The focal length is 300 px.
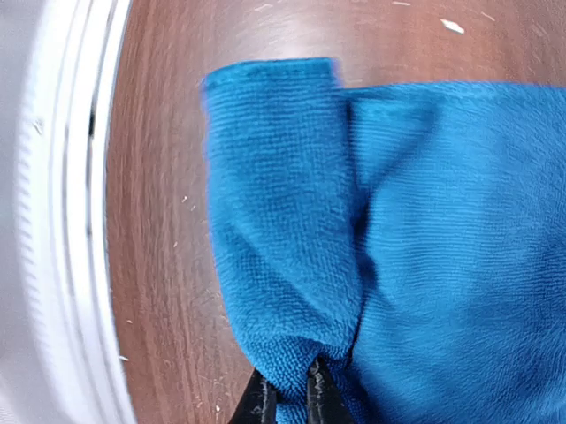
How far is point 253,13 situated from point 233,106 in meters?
0.06

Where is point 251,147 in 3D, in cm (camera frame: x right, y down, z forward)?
(-0.9, -1.6, 7.8)

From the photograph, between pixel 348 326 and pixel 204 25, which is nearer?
pixel 348 326

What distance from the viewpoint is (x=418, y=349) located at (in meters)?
0.09

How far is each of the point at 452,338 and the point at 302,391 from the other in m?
0.05

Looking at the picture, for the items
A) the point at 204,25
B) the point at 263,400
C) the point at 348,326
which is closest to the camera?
the point at 263,400

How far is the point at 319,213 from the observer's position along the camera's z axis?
3.20 inches

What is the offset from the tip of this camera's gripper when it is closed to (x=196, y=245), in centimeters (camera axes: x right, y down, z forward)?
(-3.9, -4.0, 2.8)

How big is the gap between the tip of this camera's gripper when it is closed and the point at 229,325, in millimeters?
38

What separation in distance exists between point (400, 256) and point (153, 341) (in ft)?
0.42

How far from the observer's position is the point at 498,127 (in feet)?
0.24

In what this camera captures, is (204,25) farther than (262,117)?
Yes

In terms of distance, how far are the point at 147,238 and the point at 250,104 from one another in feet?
0.29

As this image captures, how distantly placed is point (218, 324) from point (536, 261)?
124mm

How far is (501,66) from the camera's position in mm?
75

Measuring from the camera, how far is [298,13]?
9.6 cm

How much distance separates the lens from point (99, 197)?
13.9cm

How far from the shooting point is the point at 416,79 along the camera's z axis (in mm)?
86

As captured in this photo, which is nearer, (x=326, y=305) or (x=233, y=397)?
(x=326, y=305)

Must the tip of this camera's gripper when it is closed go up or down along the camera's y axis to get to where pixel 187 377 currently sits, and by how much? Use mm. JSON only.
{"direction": "down", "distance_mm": 31}

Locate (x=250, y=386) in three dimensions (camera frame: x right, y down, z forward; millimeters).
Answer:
(-10, 48, 72)

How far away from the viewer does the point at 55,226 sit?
0.16 m

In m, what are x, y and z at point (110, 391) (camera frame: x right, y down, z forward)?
(-0.127, 0.130, 0.162)

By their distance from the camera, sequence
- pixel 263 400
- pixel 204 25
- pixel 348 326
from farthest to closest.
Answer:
pixel 204 25 > pixel 348 326 > pixel 263 400

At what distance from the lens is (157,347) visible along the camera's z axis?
0.14 meters

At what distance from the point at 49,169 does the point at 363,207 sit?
0.20m

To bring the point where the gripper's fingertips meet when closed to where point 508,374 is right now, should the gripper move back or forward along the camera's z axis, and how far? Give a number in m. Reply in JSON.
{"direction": "back", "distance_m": 0.019}
